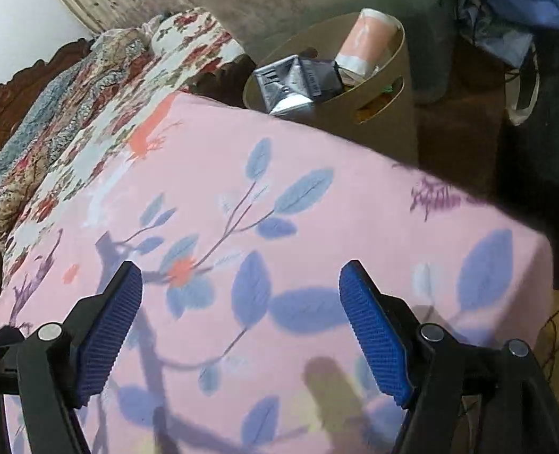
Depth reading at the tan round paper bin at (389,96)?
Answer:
around 321 millimetres
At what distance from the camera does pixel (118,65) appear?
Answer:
around 1320 millimetres
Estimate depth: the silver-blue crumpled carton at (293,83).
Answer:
around 268 millimetres
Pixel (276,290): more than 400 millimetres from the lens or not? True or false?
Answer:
false
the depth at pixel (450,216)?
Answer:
around 157 millimetres
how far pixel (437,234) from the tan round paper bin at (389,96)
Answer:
around 220 millimetres
